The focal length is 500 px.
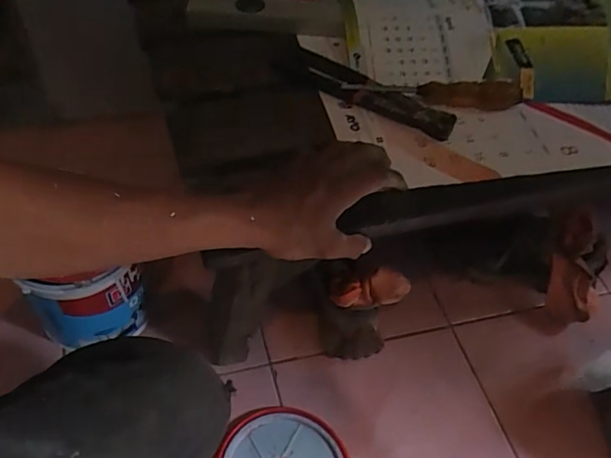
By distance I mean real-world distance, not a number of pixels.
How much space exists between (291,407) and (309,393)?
3.9 centimetres

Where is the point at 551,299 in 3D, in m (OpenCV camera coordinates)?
(0.402, 0.117, 0.873)

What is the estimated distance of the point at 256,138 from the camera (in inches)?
20.55

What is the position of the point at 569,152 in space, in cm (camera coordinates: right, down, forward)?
(27.8, -8.0, 56.6)

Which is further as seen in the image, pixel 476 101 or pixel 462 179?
pixel 476 101

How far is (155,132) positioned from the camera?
0.95 metres

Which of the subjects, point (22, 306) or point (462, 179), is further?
point (22, 306)

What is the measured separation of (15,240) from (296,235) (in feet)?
0.71

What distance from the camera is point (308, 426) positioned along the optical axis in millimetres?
703

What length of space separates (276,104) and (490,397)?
53.2cm

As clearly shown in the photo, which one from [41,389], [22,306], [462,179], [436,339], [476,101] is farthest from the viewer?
[436,339]

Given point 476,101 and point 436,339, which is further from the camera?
point 436,339

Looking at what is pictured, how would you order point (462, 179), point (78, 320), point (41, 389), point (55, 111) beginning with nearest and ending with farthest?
point (41, 389) < point (462, 179) < point (78, 320) < point (55, 111)

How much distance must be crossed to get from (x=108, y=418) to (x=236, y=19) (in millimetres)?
488

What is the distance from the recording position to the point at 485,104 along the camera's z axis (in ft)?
1.93

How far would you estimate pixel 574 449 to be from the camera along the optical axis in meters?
0.74

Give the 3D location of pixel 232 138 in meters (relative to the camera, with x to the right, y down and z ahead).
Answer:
(-0.078, -0.094, 0.526)

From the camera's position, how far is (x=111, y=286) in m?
0.63

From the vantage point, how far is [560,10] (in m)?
0.69

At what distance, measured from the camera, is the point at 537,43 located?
25.49 inches

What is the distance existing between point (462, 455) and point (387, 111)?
0.48m

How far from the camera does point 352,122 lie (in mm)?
554

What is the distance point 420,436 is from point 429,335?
160mm
